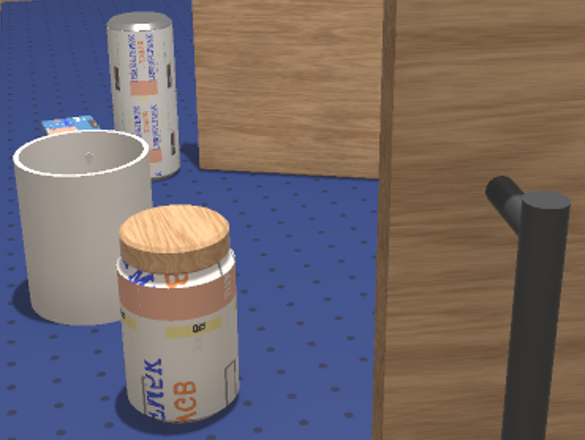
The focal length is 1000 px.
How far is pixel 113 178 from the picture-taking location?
595mm

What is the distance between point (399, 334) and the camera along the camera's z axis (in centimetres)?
27.3

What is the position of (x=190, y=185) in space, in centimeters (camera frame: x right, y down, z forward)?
(-8.5, -2.8, 83.3)

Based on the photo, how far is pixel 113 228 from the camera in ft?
1.99

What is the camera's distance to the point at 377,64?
2.616 ft

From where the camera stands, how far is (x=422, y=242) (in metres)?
0.26

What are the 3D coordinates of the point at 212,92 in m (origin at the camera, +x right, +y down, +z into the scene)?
(-0.066, -0.106, 0.830)

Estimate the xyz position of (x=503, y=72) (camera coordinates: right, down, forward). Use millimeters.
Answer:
(52, -36, 246)

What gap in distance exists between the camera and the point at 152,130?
2.695ft

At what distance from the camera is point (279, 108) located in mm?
826

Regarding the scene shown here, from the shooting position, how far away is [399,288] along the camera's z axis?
267 mm

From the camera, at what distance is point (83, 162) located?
0.67 metres
